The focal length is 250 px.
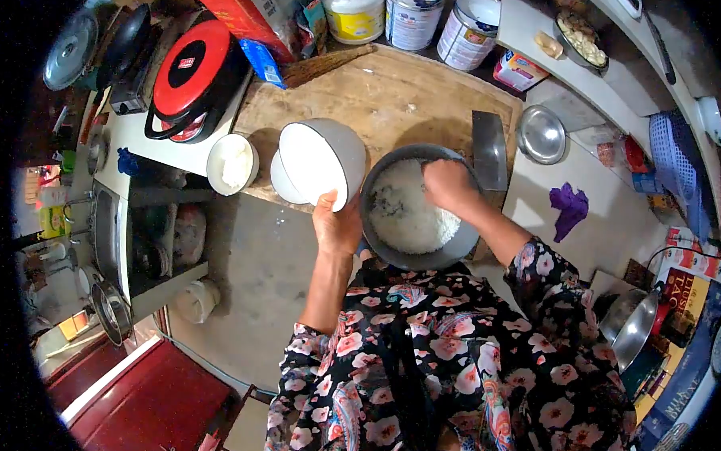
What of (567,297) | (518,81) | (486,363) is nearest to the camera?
(486,363)

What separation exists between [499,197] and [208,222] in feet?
4.91

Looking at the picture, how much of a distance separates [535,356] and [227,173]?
658 millimetres

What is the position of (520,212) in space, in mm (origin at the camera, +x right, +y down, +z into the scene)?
(405, -35, 526)

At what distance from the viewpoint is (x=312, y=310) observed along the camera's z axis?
34.3cm

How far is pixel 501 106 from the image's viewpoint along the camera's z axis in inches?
19.66

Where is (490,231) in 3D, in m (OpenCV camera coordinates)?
(0.194, 0.009, 0.331)

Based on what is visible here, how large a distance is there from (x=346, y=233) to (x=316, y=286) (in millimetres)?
90

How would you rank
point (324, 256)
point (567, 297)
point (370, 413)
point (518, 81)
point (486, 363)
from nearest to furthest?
point (486, 363) < point (370, 413) < point (567, 297) < point (324, 256) < point (518, 81)

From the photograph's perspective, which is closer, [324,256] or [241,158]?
[324,256]

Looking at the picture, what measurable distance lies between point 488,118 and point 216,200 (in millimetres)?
1415

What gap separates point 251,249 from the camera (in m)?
1.29

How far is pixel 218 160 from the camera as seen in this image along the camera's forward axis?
50.6 centimetres

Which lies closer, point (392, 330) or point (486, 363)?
point (486, 363)

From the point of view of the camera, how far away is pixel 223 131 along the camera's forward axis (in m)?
0.55

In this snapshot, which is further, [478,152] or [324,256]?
[478,152]

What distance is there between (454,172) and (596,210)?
555mm

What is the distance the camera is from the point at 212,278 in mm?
1313

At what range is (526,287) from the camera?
0.27 meters

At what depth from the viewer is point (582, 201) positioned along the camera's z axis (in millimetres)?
480

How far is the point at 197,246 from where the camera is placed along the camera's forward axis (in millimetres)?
1283

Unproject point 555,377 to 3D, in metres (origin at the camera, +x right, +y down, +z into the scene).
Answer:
(0.162, 0.130, 0.126)

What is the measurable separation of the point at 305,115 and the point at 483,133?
1.446 feet
